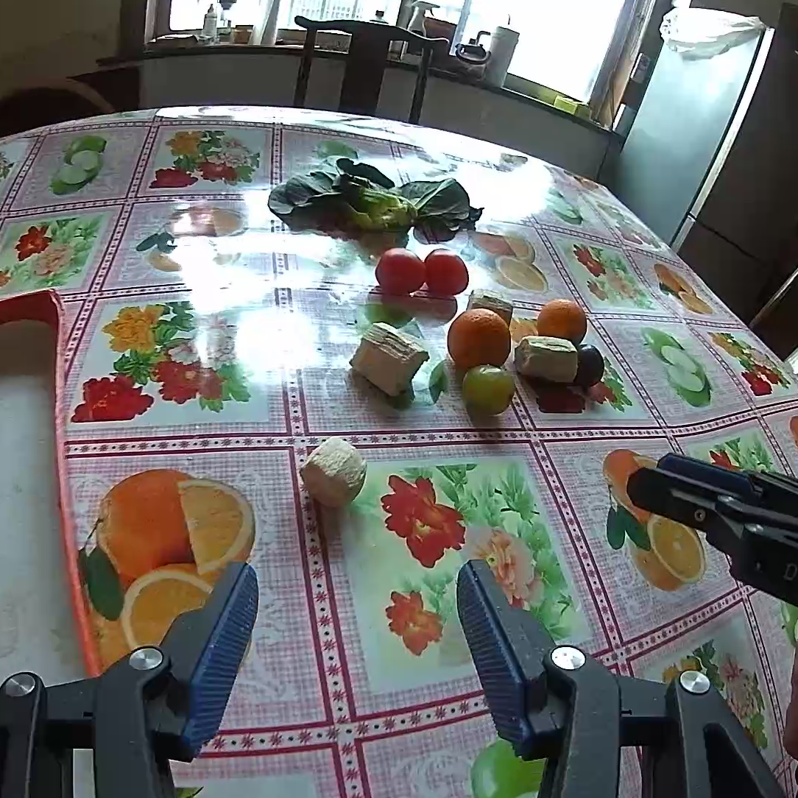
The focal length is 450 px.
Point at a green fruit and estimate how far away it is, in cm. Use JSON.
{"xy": [486, 388], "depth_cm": 21.9}
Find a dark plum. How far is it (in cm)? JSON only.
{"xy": [590, 364], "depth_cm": 25.4}
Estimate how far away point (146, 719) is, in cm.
6.1
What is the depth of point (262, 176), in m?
0.34
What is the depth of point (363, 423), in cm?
21.4
